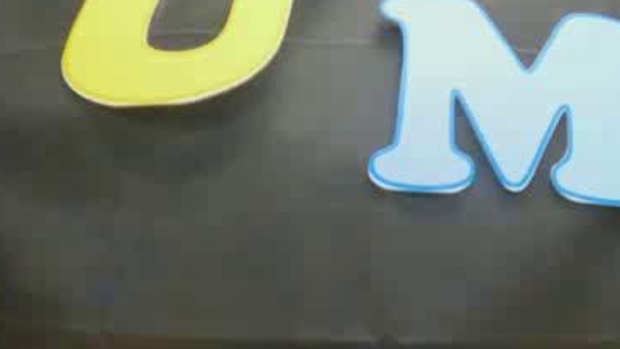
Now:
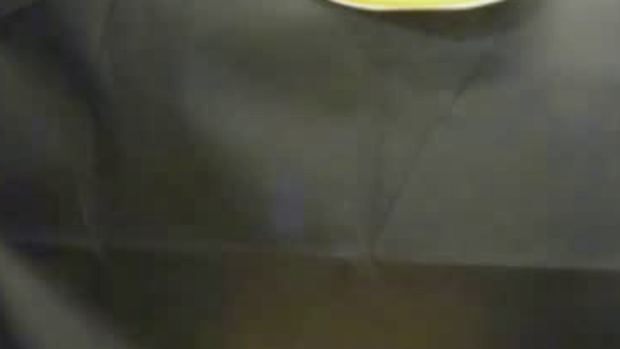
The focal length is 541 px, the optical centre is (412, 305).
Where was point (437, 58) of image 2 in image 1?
[165, 147]
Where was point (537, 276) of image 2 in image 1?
[242, 345]
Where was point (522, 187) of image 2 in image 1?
[228, 264]
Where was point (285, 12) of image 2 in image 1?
[51, 104]
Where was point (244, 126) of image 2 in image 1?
[11, 209]
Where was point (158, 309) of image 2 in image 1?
out of view
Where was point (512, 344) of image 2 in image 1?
out of view
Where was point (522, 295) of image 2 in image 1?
out of view
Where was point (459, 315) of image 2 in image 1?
out of view
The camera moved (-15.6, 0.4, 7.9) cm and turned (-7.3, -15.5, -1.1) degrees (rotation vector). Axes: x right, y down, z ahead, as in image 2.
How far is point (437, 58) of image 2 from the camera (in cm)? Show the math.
In image 1: (165, 147)
Lens distortion: too large to triangulate
Estimated depth: about 52.1 cm
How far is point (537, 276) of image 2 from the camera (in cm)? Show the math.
In image 1: (242, 345)
Lens distortion: too large to triangulate
Estimated depth: about 54.4 cm
